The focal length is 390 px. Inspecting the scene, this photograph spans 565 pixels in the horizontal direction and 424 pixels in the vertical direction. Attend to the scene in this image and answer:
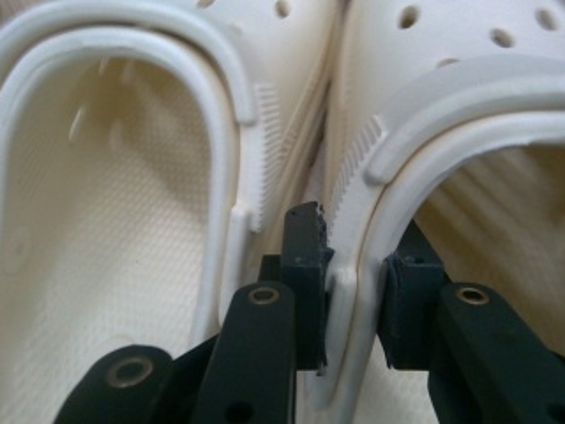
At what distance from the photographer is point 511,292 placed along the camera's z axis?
147 millimetres

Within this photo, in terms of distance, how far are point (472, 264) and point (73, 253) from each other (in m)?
0.170

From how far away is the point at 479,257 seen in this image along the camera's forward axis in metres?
0.156

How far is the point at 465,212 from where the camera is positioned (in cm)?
15.5

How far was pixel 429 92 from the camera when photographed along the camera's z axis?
0.243 feet

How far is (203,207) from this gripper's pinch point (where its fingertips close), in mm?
88

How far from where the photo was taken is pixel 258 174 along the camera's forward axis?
0.077 m

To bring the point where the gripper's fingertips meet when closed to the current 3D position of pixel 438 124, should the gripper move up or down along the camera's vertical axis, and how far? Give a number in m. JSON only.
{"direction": "up", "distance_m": 0.023}

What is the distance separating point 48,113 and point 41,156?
0.058 feet

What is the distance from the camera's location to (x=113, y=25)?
77mm

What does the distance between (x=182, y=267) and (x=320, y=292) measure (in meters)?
0.111

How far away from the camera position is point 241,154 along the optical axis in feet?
0.250

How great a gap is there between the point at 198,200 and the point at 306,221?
9.9cm

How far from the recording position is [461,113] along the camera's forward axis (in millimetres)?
71

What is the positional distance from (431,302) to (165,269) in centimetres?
13.0

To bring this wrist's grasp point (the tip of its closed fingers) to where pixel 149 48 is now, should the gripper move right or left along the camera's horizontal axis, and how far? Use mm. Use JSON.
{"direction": "left", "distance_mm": 42}

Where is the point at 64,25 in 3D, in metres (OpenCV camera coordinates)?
(-0.047, -0.040, 0.087)

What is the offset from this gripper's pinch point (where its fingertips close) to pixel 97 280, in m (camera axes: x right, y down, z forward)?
(-0.098, 0.023, 0.063)

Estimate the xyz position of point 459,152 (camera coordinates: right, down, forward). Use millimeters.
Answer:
(34, -11, 71)

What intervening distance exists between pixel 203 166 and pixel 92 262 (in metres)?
0.064

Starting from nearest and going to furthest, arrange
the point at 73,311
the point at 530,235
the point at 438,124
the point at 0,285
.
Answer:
the point at 438,124 → the point at 0,285 → the point at 530,235 → the point at 73,311

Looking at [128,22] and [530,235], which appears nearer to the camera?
[128,22]

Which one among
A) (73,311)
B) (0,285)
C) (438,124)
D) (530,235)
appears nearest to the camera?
(438,124)

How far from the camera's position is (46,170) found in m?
0.122

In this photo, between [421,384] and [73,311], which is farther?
[73,311]

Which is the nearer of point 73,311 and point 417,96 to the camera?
point 417,96

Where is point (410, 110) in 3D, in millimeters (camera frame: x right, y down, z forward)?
(25, -20, 74)
